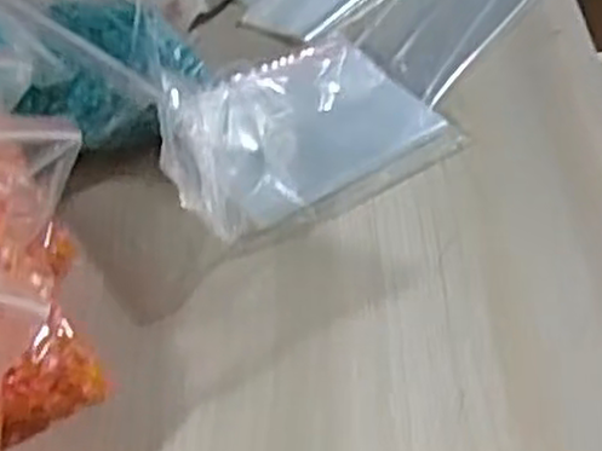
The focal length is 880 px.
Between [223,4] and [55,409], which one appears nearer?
[55,409]

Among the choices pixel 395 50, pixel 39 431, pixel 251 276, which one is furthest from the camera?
pixel 395 50

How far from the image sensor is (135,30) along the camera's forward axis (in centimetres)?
58.6

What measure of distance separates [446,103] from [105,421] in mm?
325

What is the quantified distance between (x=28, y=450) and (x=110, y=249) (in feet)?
0.461

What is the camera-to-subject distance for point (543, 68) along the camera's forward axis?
2.187 feet

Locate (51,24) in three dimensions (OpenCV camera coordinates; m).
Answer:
(-0.146, -0.118, 0.526)

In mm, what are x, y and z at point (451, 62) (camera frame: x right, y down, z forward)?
(116, -127, 681)

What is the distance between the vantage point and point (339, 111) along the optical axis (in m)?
0.634

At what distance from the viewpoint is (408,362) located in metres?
0.507

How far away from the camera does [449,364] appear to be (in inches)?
19.96

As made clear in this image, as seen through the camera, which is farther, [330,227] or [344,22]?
[344,22]

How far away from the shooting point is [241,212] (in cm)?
56.7

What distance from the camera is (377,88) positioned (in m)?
0.647

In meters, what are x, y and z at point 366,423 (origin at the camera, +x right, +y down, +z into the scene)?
(0.036, 0.108, 0.479)

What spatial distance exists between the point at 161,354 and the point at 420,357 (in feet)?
0.495

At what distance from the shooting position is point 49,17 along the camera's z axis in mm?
529

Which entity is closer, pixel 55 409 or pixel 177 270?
pixel 55 409

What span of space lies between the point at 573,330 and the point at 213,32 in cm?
36.5

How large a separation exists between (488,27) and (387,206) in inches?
8.57

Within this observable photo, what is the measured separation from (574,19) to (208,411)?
17.34 inches

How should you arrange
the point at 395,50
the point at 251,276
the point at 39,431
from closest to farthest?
the point at 39,431 < the point at 251,276 < the point at 395,50

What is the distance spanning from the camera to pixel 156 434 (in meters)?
0.483
